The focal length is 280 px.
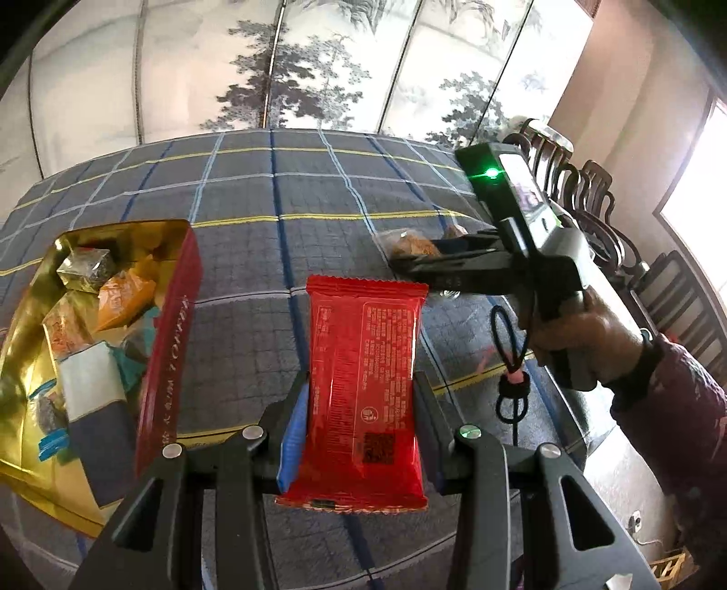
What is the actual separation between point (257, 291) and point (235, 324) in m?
0.037

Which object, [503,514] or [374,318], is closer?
[503,514]

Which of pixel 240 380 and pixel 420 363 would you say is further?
pixel 420 363

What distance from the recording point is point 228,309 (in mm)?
207

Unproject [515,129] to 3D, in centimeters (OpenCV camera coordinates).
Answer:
(82.9, -97.5, 112.4)

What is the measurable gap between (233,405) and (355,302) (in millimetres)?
116

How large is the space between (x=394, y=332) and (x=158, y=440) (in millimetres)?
139

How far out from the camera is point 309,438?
0.320ft

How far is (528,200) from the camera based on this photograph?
0.490 ft

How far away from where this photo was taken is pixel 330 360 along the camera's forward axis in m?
0.110

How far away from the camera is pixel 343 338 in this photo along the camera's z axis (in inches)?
4.42

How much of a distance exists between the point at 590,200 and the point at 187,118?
254.2 cm

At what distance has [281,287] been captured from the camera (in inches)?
9.22

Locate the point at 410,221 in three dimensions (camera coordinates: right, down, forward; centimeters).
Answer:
(6.1, -11.1, 34.4)

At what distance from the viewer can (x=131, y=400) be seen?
0.137 m

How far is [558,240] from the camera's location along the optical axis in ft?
0.494

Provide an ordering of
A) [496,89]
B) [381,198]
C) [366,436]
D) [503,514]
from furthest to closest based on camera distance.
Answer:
[496,89] → [381,198] → [366,436] → [503,514]
